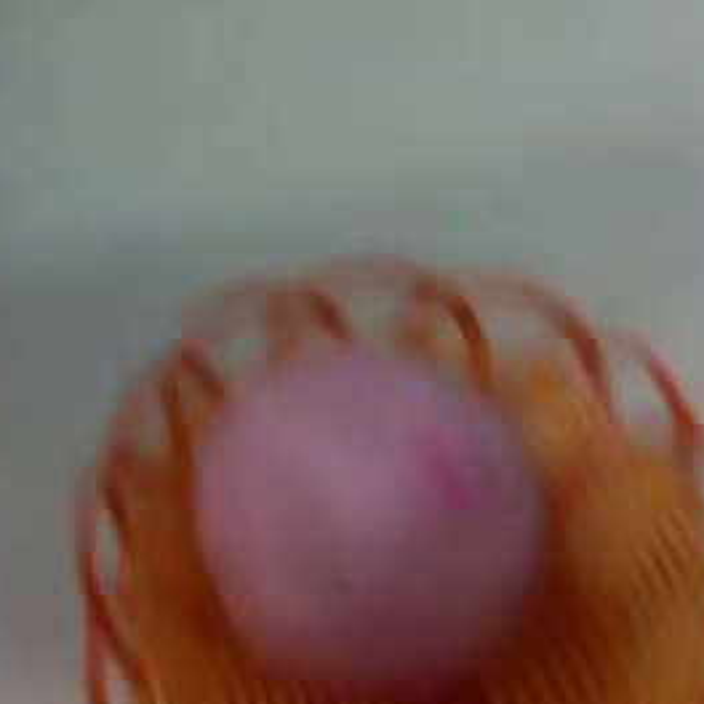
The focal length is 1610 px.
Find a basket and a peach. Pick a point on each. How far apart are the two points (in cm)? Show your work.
Basket: at (686, 604), depth ≈ 29.6 cm
Peach: at (369, 526), depth ≈ 27.3 cm
Difference in the image plane ≈ 6.3 cm
Depth difference = 29.6 - 27.3 = 2.3 cm
Distance = sqrt(difference in the image plane^2 + depth difference^2) = sqrt(6.3^2 + 2.3^2) = 6.7 cm
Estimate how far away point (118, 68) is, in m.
0.446
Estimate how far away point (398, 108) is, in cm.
43.4
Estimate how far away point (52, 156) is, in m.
0.420
